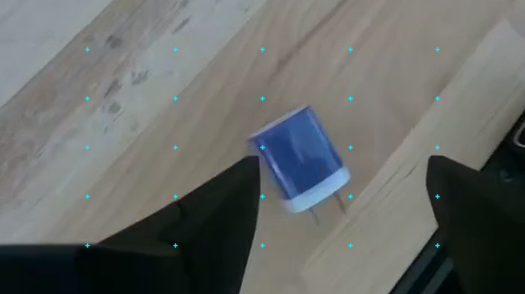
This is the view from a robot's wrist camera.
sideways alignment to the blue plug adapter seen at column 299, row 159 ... left by 0.5 inches
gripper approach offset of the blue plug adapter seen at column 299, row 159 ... 0.9 inches
